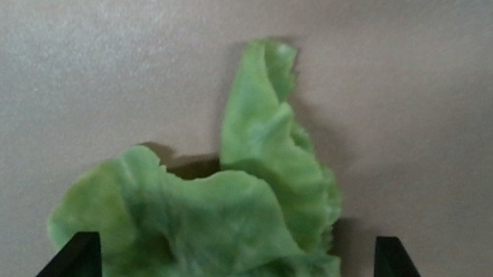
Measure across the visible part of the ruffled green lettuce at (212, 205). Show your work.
Actual size ≈ 9.3 cm
Opposite edges: (52, 212), (339, 201)
Apparent size = √((339 - 52)² + (212 - 201)²) = 287 px
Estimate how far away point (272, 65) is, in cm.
14.4
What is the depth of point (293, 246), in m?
0.136
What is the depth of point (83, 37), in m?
0.153
